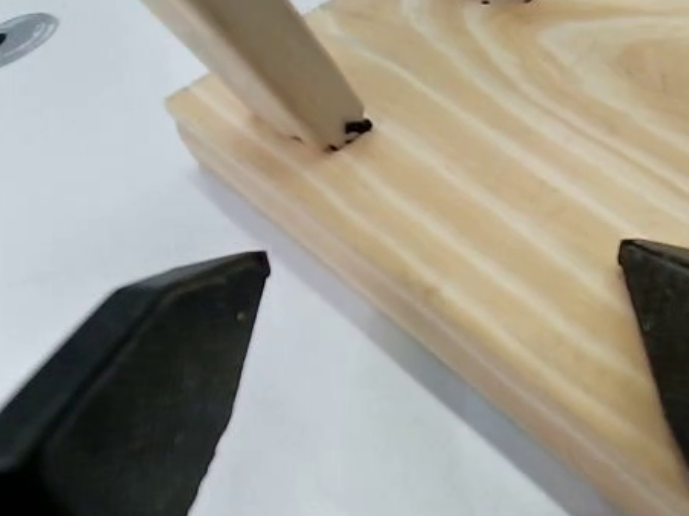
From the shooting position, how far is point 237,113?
162 mm

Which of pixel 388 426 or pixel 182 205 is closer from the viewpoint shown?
pixel 388 426

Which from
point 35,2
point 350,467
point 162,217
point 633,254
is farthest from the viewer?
point 35,2

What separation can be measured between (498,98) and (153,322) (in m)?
0.116

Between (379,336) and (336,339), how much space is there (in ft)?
0.041

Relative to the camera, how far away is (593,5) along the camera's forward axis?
6.03 inches

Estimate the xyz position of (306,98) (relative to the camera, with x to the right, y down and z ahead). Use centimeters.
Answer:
(-1.0, -4.4, 12.8)

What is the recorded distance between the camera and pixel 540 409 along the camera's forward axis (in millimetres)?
93

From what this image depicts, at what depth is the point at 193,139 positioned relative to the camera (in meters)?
0.171

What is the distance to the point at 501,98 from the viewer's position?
13.6 centimetres

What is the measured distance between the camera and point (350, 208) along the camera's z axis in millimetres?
125

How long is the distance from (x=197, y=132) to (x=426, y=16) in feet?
0.312

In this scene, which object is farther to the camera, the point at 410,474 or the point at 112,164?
the point at 112,164

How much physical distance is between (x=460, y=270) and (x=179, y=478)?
67 millimetres

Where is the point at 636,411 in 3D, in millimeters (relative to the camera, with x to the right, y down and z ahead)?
(54, 29, 79)

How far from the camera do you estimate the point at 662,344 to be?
2.77 inches

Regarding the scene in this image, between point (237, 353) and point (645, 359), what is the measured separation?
0.078 metres

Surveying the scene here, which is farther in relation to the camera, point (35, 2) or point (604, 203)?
point (35, 2)

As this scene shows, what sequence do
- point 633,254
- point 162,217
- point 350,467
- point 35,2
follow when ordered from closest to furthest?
point 633,254 → point 350,467 → point 162,217 → point 35,2

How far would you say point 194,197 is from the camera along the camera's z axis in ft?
0.603

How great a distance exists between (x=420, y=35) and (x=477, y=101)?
4.5 cm

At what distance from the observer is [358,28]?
177 millimetres

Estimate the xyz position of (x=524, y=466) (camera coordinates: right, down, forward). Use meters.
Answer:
(0.042, 0.048, 0.104)
